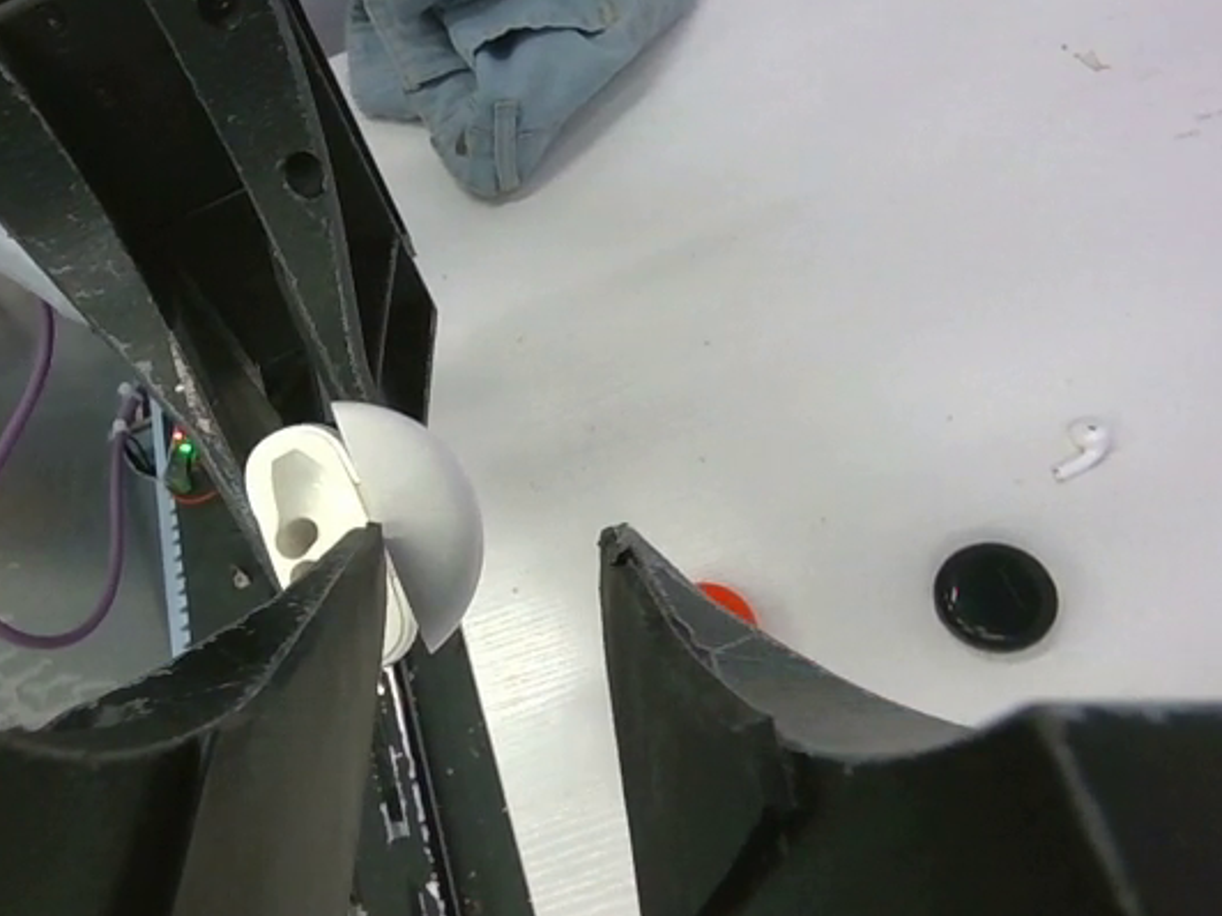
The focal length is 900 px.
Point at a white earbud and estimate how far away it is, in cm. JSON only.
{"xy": [1089, 433], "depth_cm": 41.2}
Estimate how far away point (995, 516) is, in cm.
41.7
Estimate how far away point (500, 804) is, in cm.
43.4
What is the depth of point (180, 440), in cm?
55.7
